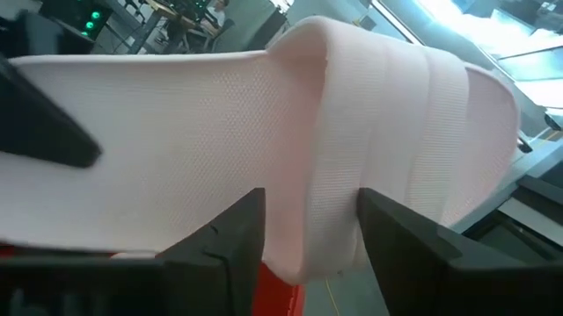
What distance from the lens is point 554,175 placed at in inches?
168.52

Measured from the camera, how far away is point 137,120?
0.12 metres

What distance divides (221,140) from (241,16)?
4386 millimetres

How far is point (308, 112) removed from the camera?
0.12 meters

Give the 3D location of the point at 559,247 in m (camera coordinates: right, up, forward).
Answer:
(3.761, -1.221, 3.813)

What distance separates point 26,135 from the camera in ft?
0.36

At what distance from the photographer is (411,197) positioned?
0.390 ft

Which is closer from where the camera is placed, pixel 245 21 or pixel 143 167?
pixel 143 167

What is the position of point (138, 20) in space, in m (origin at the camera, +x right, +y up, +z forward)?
(-1.628, 1.573, 3.244)

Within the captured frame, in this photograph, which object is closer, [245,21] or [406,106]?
[406,106]

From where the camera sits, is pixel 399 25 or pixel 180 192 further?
pixel 399 25

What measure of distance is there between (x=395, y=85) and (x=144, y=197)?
111 millimetres

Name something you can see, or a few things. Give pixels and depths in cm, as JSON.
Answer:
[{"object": "textured footbed", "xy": [150, 132], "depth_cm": 11.8}, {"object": "strap", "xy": [422, 114], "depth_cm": 11.2}]

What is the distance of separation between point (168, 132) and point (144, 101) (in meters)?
0.02

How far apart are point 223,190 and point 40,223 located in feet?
0.25

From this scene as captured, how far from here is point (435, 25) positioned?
12.105ft

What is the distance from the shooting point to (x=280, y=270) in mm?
119

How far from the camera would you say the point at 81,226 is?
12.0cm
